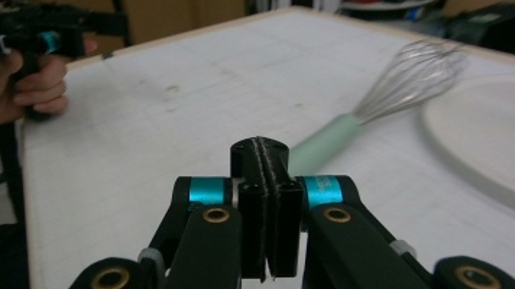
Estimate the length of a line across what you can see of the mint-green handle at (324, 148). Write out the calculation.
Actual size ~ 2.2 cm
Edges: (312, 134), (331, 156)
Size in pixels = sqrt((331 - 312)**2 + (156 - 134)**2) = 29 px
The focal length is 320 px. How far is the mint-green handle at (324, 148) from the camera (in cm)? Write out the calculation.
Depth = focal length * actual size / size in pixels = 320 * 2.2 / 29 = 24.3 cm
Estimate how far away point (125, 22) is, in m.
0.314
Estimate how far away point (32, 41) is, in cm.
25.3
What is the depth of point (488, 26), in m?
1.328
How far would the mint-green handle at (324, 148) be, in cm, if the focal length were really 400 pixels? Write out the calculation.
Depth = focal length * actual size / size in pixels = 400 * 2.2 / 29 = 30.3 cm
